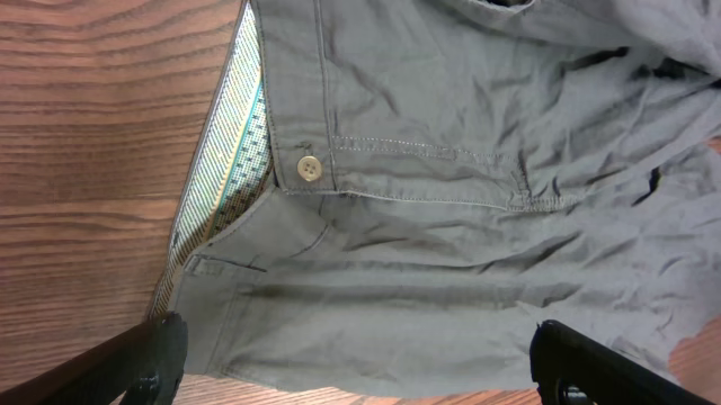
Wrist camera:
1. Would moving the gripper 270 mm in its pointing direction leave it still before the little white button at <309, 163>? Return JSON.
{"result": false}
